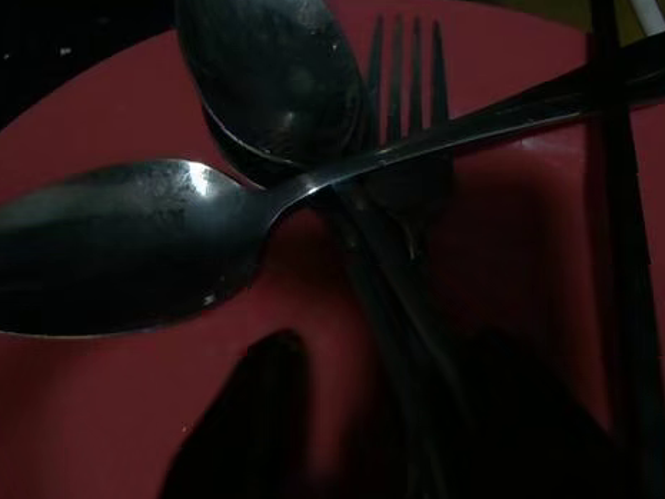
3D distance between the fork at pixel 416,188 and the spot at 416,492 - 2 inches
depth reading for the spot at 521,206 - 5 inches
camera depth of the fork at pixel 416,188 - 5 inches
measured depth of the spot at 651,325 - 4 inches
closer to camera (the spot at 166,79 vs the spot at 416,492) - The spot at 416,492
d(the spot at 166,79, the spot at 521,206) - 3 inches
